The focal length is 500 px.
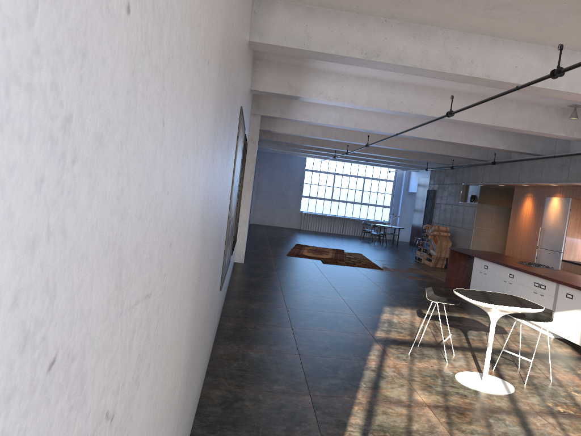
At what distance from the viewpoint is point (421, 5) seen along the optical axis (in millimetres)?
5397

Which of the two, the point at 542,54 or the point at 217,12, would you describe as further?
the point at 542,54

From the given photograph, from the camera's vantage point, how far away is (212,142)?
271 centimetres

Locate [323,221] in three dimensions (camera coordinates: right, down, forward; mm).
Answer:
(585, -362, 24944)

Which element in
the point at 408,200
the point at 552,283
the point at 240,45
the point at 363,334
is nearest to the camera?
the point at 240,45

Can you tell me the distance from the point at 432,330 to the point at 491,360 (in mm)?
1286

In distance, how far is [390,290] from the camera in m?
10.6

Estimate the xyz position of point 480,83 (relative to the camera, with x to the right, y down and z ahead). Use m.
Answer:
(2.14, -1.85, 6.39)

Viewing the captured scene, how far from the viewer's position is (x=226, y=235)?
5.75 m

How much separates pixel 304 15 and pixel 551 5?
8.56ft

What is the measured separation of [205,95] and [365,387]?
3652 millimetres

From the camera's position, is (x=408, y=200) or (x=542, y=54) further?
(x=408, y=200)

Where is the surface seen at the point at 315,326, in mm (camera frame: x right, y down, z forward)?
(55, 1356, 6974)

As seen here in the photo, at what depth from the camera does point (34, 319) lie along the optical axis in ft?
2.01

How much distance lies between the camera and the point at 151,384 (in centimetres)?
159

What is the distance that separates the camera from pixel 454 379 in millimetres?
5500

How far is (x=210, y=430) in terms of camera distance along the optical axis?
3.71 meters

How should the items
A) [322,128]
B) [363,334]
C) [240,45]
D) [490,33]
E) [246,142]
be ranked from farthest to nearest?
[322,128]
[246,142]
[363,334]
[490,33]
[240,45]

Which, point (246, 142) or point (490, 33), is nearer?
point (490, 33)

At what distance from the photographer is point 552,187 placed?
1205cm

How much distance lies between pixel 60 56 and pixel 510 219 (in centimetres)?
1442

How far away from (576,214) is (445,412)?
8.47 m

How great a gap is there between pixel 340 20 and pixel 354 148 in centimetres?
1181
